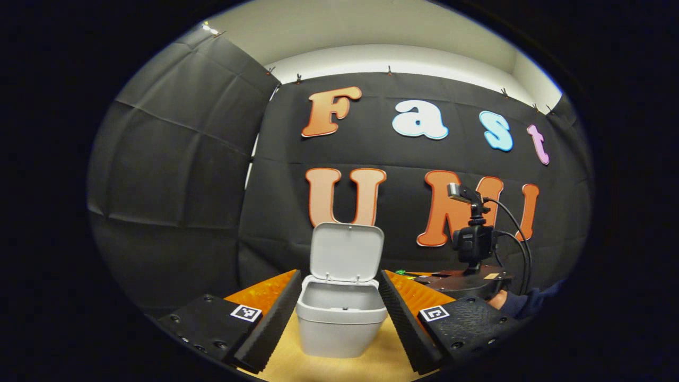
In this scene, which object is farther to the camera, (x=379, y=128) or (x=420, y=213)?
(x=379, y=128)

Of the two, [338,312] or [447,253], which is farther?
[447,253]

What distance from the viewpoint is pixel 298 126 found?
31.47 inches

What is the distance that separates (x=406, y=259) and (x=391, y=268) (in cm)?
7.4

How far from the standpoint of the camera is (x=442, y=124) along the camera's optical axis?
59.2cm

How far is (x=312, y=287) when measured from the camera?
0.468 m

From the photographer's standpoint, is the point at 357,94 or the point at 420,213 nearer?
the point at 420,213

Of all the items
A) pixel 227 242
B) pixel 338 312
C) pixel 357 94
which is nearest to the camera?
pixel 338 312

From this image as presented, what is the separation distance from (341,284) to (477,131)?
92.0 cm

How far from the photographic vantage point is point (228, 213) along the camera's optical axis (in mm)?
656

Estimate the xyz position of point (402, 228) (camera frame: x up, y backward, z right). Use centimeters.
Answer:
(-14.8, -60.0, 24.0)

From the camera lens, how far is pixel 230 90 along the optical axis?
0.540m

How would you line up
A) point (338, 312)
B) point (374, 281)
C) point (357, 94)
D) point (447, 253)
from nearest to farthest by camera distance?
point (338, 312) < point (374, 281) < point (447, 253) < point (357, 94)

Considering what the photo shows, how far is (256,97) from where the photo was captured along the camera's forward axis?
72.4cm

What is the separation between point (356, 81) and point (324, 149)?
515mm

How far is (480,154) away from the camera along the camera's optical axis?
534 millimetres

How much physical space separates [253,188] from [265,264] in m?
0.427

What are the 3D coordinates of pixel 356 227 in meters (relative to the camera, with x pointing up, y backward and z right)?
(-0.110, -0.482, 0.048)

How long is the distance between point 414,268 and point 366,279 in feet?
0.774

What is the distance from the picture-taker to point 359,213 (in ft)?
2.134

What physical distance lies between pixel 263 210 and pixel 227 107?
59.3cm

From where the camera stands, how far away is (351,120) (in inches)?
28.71

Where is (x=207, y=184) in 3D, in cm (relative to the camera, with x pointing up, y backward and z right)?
(4.5, -54.0, -53.9)
